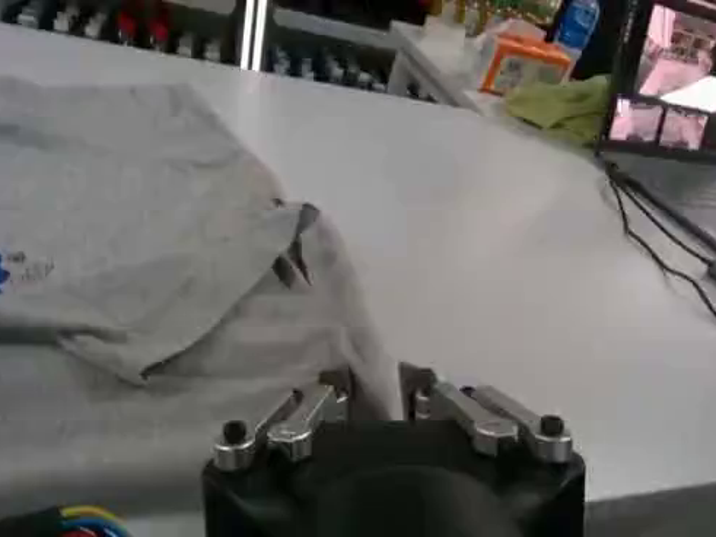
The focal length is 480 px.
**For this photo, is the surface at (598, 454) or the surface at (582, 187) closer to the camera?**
the surface at (598, 454)

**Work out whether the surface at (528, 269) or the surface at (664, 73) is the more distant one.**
the surface at (664, 73)

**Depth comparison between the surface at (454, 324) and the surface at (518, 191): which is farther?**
the surface at (518, 191)

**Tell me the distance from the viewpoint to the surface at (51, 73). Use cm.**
around 49 cm

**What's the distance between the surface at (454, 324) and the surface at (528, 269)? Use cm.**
around 12 cm

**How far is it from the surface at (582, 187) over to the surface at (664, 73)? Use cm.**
around 28 cm

